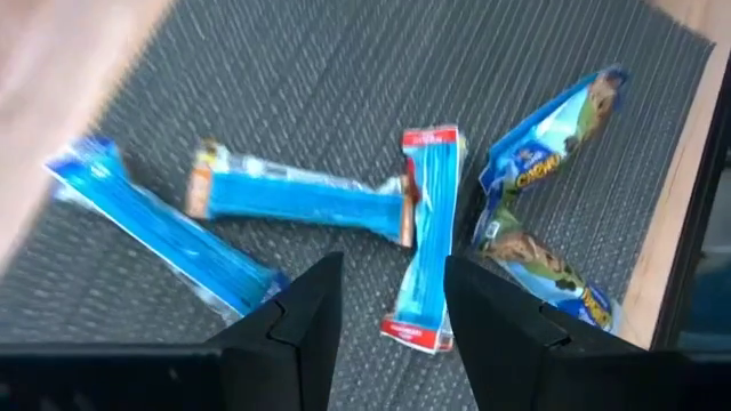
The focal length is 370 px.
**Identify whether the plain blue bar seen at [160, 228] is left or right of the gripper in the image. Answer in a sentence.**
Relative to the end effector, the plain blue bar seen at [160, 228] falls on the left.

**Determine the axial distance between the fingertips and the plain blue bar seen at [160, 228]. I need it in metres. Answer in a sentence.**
In the pointing direction, the distance still to close between the jaws and the plain blue bar seen at [160, 228] is 0.081m.

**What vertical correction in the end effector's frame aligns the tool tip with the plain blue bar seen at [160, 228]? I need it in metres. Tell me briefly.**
Move 0.021m down.

